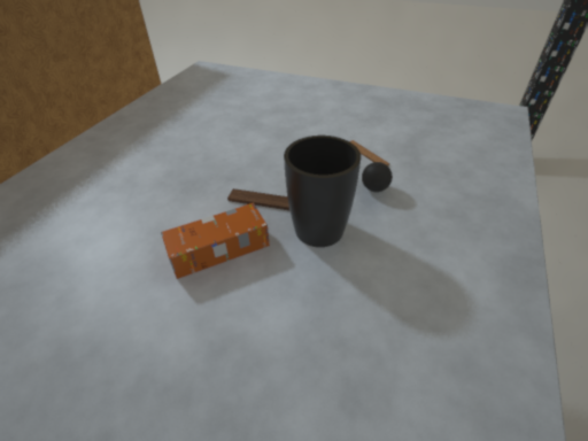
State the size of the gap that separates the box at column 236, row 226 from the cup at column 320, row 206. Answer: 0.029 meters
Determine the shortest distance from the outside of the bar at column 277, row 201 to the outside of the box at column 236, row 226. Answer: 0.032 meters
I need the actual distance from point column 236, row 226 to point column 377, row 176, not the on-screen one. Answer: 0.191 meters
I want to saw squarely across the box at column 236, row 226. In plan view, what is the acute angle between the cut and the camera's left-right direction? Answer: 65 deg
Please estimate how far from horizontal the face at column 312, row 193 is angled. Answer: 88 deg
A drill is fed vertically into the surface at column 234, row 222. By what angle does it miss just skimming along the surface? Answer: 90 deg
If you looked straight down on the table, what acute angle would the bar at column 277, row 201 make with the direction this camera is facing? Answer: 75 deg
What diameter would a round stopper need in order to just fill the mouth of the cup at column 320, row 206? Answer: 0.069 meters
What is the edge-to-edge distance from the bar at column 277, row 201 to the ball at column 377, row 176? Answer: 0.082 meters
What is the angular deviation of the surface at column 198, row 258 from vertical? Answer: 0 deg
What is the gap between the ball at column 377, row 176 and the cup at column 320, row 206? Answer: 0.057 meters
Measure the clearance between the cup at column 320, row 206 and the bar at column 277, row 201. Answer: 0.009 meters
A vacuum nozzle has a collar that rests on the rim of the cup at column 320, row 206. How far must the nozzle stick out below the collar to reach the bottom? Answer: 0.100 meters
